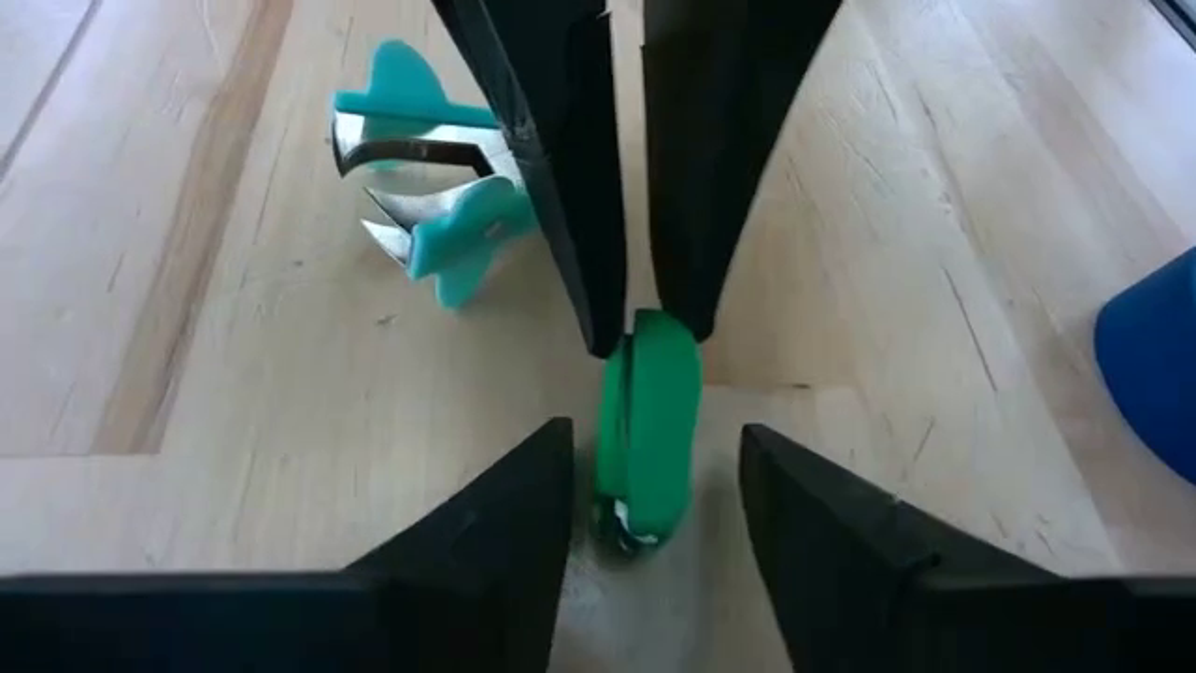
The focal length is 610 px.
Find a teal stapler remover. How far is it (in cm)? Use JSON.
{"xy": [462, 227], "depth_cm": 10.9}
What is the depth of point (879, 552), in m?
0.062
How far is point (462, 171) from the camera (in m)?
0.141
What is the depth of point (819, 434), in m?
0.122
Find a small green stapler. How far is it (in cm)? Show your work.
Position in the image: (651, 421)
Endpoints: (634, 554), (660, 311)
Apparent size = sqrt((660 - 634)^2 + (554 - 311)^2) = 244 px
Actual size: about 4.2 cm
Depth = focal length * actual size / apparent size = 610 * 4.2 / 244 = 10.5 cm
